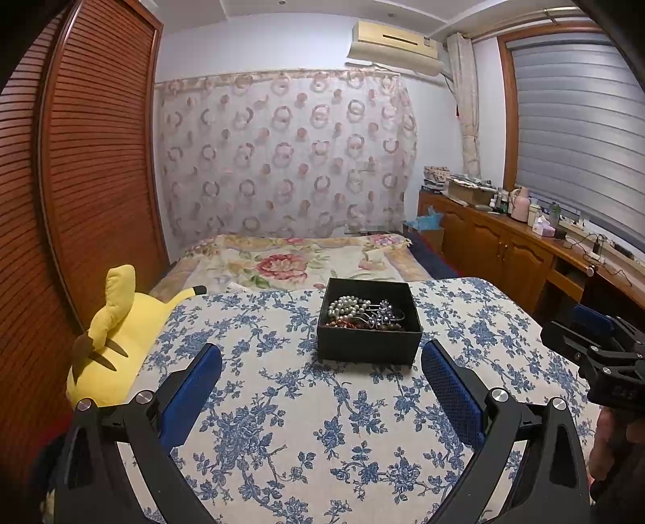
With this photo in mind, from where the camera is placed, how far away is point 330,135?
6.157ft

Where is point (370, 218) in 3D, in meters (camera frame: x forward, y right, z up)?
(2.255, 0.453, 0.522)

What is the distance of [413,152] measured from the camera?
2.005 meters

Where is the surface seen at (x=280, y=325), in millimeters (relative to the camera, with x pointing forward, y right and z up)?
(379, -65, -79)

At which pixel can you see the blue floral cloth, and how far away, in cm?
(282, 423), 22.6 cm

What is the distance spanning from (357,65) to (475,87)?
3.636 feet

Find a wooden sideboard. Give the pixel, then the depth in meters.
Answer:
(524, 250), 1.102 meters

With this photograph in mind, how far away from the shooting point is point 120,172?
0.700 meters

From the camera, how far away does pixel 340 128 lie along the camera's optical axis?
185.7 cm

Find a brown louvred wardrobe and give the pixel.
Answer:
(80, 181)

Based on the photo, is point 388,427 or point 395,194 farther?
point 395,194

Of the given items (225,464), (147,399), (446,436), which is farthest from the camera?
(446,436)

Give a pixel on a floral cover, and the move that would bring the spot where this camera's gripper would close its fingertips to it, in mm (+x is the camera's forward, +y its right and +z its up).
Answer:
(290, 262), offset (1127, -162, 97)

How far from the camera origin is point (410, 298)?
13.91 inches

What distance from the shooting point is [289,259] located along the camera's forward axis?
129.0cm

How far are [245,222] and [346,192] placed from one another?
3.065 feet

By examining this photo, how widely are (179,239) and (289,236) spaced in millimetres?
1063

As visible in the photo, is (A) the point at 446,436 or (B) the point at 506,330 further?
(B) the point at 506,330

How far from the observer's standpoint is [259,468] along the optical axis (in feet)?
0.575

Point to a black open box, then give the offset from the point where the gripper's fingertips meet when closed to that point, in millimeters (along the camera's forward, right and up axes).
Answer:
[369, 342], offset (159, 57, -48)

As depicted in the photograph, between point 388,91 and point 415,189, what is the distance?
39.37 inches

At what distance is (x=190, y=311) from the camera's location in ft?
1.319

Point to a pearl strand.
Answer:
(346, 304)
